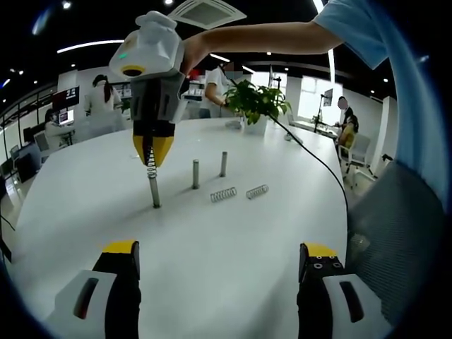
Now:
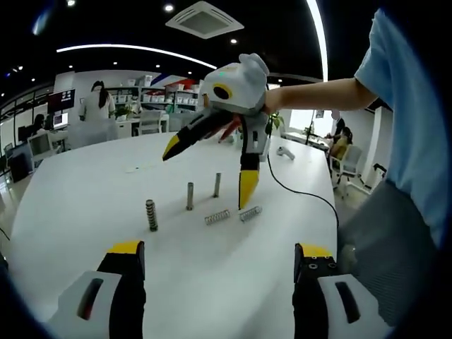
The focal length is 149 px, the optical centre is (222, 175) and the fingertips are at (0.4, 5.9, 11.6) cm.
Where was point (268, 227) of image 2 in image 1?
[276, 206]
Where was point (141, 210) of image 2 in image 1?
[145, 190]
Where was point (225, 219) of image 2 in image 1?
[232, 197]
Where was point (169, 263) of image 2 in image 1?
[171, 241]
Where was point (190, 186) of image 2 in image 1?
[195, 165]
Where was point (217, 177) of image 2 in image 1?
[224, 156]
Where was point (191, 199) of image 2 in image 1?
[196, 178]
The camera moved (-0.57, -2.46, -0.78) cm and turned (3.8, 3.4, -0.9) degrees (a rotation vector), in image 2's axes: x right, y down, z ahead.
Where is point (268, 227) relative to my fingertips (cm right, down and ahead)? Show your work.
Match in image 1: (276, 206)
Lens distortion: too large to triangulate
Depth ≈ 27.2 cm
Right of the camera ≈ 9.1 cm
Down from the camera ≈ 10.2 cm
Offset = (right, down, depth) − fingertips = (9.1, 10.2, 27.2) − (0.4, 5.9, 11.6) = (8.7, 4.3, 15.6) cm
If I closed now, would that point be between the fingertips? no
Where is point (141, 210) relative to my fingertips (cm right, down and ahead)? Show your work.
Match in image 1: (145, 190)
Lens distortion: too large to triangulate
Depth ≈ 26.3 cm
Right of the camera ≈ -16.3 cm
Down from the camera ≈ 7.1 cm
Offset = (right, down, depth) − fingertips = (-16.3, 7.1, 26.3) − (0.4, 5.9, 11.6) = (-16.7, 1.2, 14.7) cm
If I closed now, would that point be between the fingertips? no
